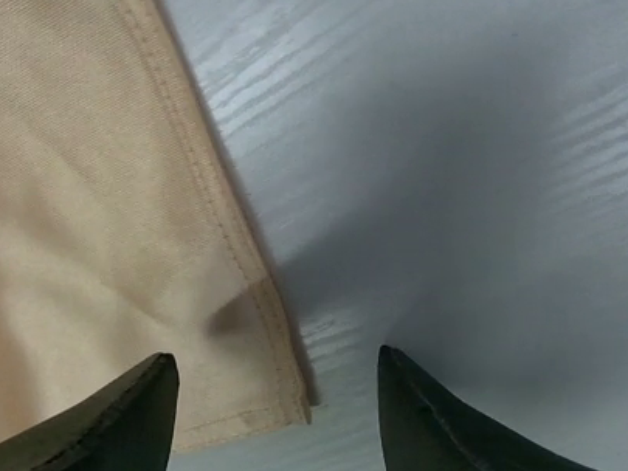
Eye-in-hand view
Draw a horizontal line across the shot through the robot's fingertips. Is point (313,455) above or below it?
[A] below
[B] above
[A]
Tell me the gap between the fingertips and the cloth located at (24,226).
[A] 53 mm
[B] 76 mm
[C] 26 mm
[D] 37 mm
[B]
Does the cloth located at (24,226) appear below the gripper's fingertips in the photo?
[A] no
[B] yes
[A]
